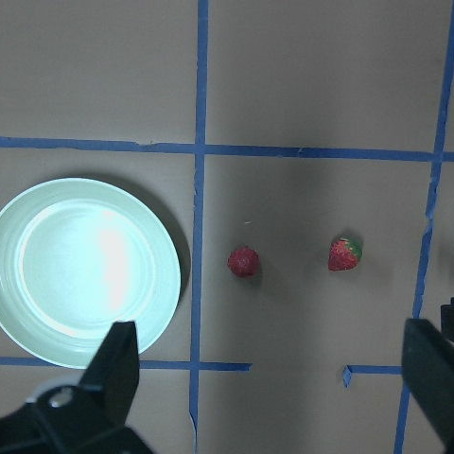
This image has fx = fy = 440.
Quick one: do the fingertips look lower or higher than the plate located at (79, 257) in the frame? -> lower
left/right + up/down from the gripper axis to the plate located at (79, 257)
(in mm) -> 179 mm left, 55 mm down
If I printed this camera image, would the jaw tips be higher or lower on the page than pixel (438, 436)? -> higher
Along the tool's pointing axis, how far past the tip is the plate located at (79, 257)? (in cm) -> 28.4 cm
